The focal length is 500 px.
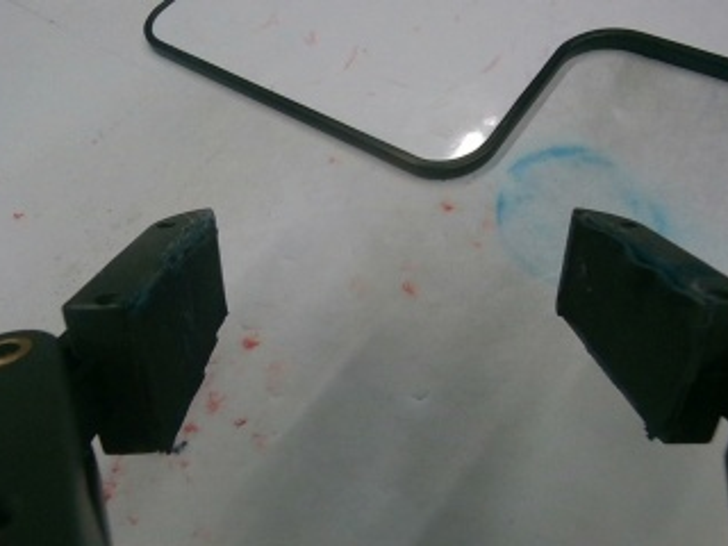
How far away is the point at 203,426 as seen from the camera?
0.126 metres

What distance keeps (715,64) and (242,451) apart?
0.596ft

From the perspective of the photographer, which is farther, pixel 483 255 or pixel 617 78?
pixel 617 78

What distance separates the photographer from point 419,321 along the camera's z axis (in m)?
0.131

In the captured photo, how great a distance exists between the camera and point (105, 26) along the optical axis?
217 mm

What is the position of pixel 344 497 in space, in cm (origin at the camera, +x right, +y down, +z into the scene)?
(-0.4, 5.2, 11.3)

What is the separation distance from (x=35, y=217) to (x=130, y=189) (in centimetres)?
3.4

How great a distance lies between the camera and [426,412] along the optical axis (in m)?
0.120

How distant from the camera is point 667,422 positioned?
79 mm

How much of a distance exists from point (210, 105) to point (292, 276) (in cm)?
8.2

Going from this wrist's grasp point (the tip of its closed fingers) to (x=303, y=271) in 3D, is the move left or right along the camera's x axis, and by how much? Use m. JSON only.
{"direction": "left", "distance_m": 0.023}

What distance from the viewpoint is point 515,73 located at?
164 millimetres

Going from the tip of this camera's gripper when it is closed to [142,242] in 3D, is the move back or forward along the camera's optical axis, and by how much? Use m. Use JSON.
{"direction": "back", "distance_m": 0.017}

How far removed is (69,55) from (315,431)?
0.196m

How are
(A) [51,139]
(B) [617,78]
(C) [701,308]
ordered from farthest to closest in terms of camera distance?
(A) [51,139] → (B) [617,78] → (C) [701,308]

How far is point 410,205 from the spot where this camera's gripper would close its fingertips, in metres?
0.045

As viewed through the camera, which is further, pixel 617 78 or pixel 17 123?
pixel 17 123

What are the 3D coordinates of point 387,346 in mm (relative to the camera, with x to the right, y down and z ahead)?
(6, 19, 129)

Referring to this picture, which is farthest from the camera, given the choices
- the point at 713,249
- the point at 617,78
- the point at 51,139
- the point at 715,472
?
the point at 51,139

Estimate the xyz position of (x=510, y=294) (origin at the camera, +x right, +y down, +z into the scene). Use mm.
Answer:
(39, 6, 131)

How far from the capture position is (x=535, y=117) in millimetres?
159

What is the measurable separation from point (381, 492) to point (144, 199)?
120mm

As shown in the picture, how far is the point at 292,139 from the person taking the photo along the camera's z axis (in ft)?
0.552

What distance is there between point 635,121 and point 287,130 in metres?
0.113

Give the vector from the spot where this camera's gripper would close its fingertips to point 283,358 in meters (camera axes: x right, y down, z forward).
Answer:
(-0.027, 0.027, 0.024)

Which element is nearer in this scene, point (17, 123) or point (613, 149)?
point (613, 149)

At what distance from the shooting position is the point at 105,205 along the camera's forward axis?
16.6 centimetres
